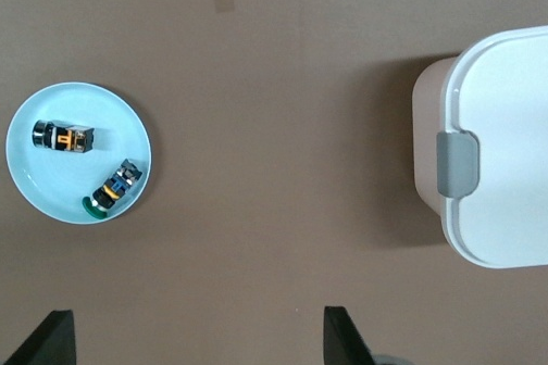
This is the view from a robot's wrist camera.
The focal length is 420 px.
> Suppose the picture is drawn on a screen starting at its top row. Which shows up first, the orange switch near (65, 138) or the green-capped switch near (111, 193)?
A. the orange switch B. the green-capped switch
A. the orange switch
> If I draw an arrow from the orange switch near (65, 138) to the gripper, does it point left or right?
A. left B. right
B. right
